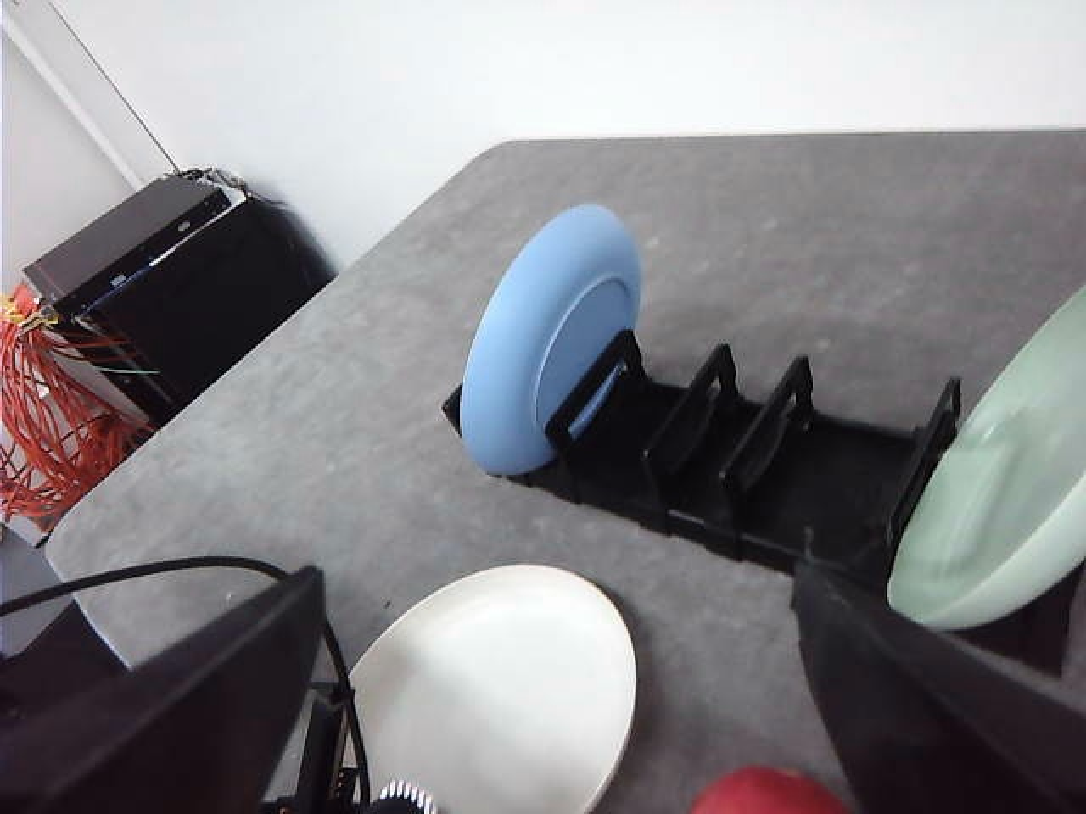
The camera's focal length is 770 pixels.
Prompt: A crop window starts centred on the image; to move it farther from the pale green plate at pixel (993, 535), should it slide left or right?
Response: left

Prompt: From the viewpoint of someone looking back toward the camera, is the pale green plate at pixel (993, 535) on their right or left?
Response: left

